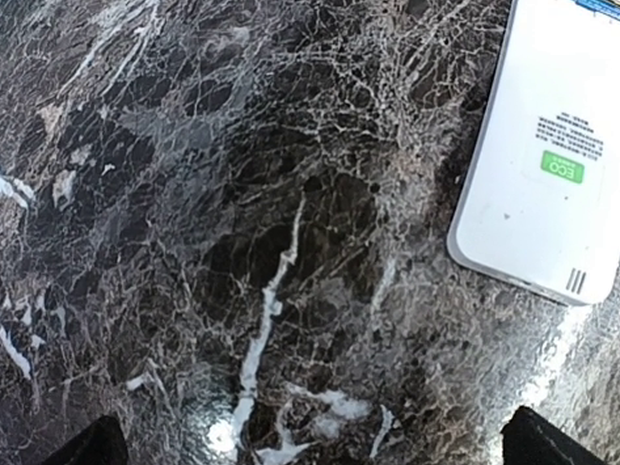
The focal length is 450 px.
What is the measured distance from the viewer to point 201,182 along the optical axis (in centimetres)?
15.5

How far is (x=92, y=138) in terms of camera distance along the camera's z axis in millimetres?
165

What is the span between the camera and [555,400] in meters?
0.128

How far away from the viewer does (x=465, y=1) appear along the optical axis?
0.504 ft

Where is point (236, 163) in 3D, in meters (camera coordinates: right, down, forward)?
(-0.026, -0.024, 0.155)

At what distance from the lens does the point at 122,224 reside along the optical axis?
157 millimetres

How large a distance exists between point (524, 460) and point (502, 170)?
0.266 feet

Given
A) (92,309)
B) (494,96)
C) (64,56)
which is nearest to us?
(494,96)

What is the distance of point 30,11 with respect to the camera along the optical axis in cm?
18.5

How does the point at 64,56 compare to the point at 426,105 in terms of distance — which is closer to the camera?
the point at 426,105

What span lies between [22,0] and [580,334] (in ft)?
0.985

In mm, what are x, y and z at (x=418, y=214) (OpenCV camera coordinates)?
(35, -6, 144)

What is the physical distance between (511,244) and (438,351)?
41 millimetres

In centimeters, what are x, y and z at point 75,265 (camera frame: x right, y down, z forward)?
(-9.0, 1.4, 15.7)

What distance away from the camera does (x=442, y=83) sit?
0.150 metres

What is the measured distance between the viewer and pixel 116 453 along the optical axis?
9.1cm

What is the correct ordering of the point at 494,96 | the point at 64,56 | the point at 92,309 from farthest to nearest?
1. the point at 64,56
2. the point at 92,309
3. the point at 494,96

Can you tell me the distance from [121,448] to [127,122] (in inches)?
4.76

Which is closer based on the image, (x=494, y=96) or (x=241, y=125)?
(x=494, y=96)

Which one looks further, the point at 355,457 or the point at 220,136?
the point at 220,136

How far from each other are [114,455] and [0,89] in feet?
0.608

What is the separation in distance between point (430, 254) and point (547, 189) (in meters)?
0.043

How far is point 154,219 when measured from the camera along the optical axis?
0.510 feet
